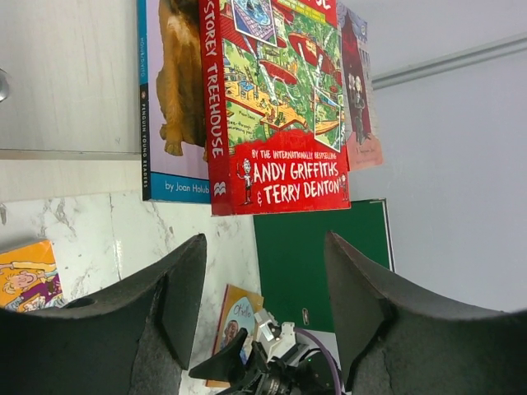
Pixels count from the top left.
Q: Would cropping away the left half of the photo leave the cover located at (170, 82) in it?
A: no
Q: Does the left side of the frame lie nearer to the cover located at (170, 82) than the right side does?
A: yes
